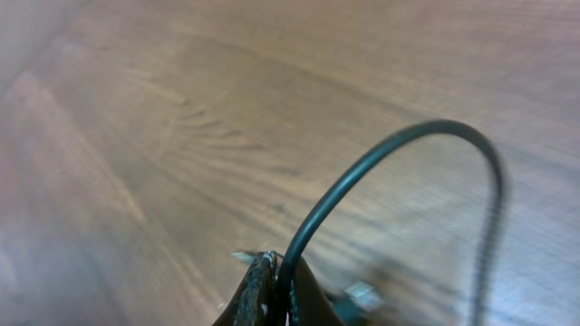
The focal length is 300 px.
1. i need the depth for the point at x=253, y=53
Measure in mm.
Estimated at 337 mm.
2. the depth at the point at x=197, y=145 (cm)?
Depth: 31.1 cm.
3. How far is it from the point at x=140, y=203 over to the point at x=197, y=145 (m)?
0.085 m or so.
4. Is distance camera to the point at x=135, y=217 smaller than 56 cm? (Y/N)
Y
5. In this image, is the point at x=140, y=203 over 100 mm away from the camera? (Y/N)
Y
